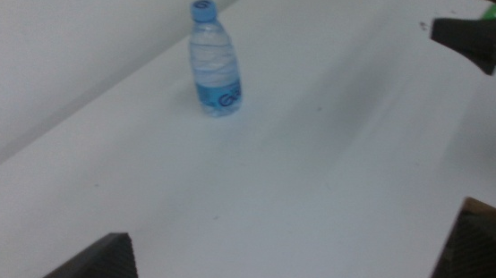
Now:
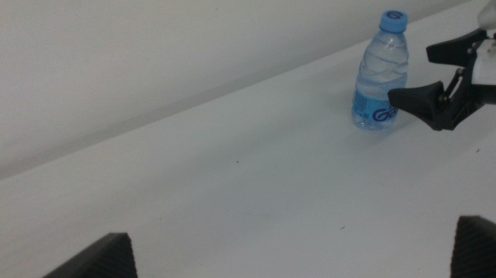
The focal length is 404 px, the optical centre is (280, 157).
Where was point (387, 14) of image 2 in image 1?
[195, 5]
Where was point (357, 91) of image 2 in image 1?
[197, 83]
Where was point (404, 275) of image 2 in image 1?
[280, 241]
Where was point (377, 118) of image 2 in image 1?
[224, 104]
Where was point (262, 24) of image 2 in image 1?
[85, 36]
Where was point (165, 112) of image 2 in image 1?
[6, 155]
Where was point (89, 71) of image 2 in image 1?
out of view
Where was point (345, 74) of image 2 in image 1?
[187, 66]
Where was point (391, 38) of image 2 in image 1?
[207, 27]
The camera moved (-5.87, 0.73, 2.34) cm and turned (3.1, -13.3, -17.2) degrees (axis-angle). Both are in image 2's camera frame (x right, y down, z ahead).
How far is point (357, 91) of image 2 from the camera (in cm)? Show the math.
In image 1: (197, 83)
Lens distortion: small
With the camera's turn undone = (197, 83) rotated by (-3.1, 13.3, 17.2) degrees = (313, 99)
Shift in x = 313 - 357 = -44 px
Pixels from centre = 313 - 280 = 33 px
Depth = (focal length · move right - pixels from centre · move ahead) / shift = (404 · (-5.87) - 33 · 2.34) / (-44) = (-2371.48 - 77.22) / (-44) = -2448.7 / (-44) = 55.7 cm
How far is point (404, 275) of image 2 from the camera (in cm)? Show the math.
In image 1: (280, 241)
Lens distortion: small
With the camera's turn undone = (280, 241) rotated by (-3.1, 13.3, 17.2) degrees = (345, 276)
Shift in x = 345 - 404 = -59 px
Pixels from centre = 345 - 280 = 65 px
Depth = (focal length · move right - pixels from centre · move ahead) / shift = (404 · (-5.87) - 65 · 2.34) / (-59) = (-2371.48 - 152.1) / (-59) = -2523.58 / (-59) = 42.8 cm
